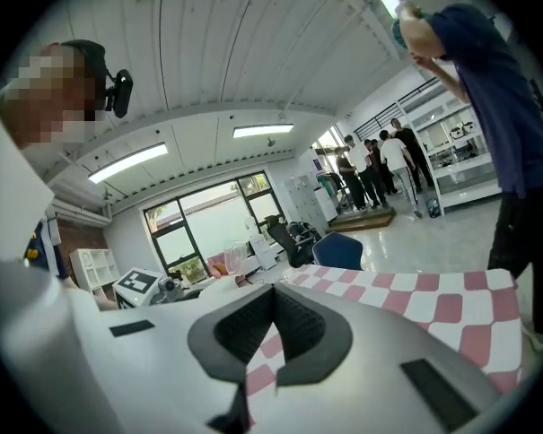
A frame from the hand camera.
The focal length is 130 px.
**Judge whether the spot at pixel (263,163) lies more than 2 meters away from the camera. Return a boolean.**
true

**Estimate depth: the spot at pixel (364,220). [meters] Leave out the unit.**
2.79

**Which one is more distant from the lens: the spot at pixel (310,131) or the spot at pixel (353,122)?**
spot at pixel (353,122)

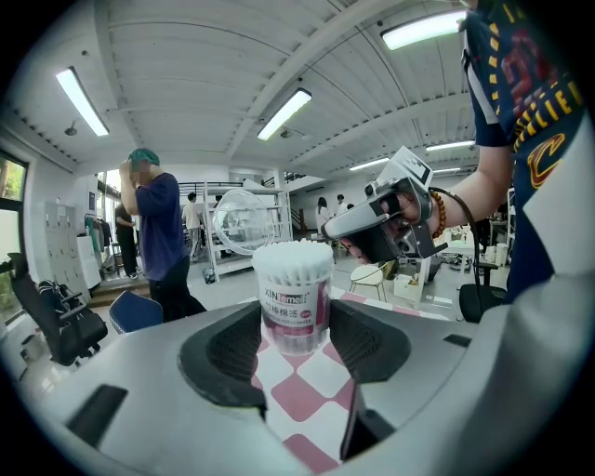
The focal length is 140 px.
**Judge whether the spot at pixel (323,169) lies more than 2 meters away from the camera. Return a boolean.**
true

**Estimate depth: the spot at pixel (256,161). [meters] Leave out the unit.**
3.59

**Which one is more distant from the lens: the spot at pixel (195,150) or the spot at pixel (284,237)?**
spot at pixel (284,237)

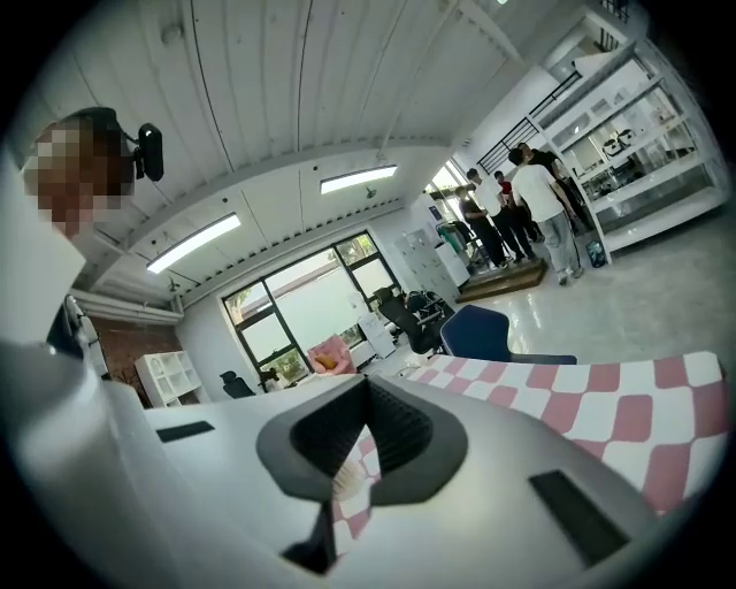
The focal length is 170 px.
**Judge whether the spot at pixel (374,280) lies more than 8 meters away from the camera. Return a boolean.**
false

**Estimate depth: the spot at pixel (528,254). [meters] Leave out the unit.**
2.37

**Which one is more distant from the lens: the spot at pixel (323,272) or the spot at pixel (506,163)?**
spot at pixel (506,163)

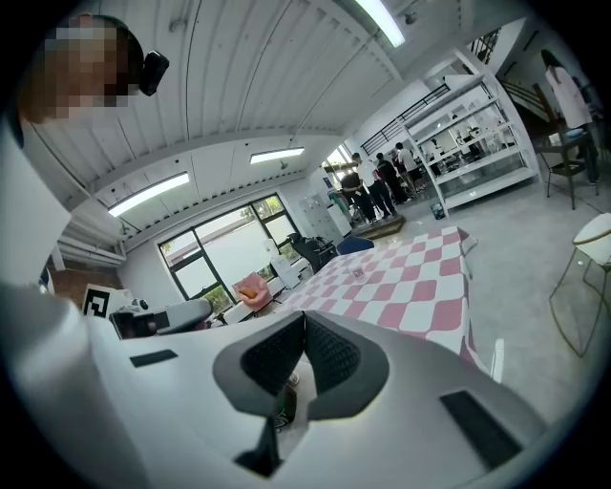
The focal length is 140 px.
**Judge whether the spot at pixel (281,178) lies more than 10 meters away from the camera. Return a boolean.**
false

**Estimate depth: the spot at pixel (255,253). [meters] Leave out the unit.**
3.75

